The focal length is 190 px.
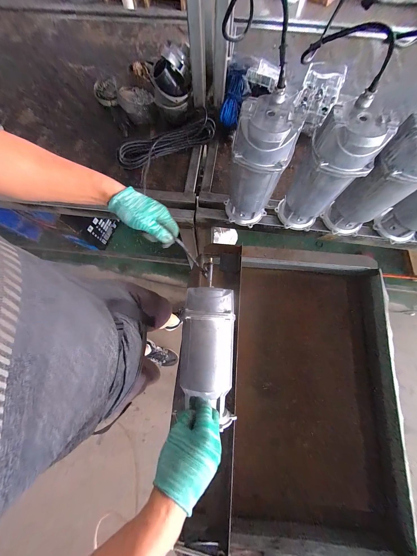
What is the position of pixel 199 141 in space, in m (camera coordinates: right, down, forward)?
(-0.032, -0.496, 0.695)

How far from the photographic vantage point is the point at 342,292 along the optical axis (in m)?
0.68

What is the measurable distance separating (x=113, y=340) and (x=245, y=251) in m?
0.44

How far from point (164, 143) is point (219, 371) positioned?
750mm

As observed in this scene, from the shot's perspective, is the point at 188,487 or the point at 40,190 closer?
the point at 188,487

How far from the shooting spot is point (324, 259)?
604 mm

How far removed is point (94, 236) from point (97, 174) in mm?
1165

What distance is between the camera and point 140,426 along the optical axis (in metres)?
1.17

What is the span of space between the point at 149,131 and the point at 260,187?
614mm

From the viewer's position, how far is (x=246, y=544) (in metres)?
0.44

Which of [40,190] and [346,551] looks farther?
[346,551]

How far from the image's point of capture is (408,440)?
3.806 feet

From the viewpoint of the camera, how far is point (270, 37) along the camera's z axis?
35.07 inches

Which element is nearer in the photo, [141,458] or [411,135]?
[411,135]

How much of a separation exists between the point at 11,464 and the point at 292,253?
0.67m

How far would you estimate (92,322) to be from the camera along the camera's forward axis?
0.30m

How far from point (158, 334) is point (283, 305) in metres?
0.89

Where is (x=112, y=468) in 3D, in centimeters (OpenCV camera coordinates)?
(-62.6, 124.6, 125.3)

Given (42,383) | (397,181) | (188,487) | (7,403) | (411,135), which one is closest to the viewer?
(7,403)

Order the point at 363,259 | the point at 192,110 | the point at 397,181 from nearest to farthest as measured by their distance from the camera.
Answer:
the point at 397,181
the point at 363,259
the point at 192,110

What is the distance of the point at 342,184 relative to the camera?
432mm

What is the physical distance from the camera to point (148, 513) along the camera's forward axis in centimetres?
24.7

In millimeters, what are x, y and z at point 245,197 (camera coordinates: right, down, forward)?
(97, -212, 509)
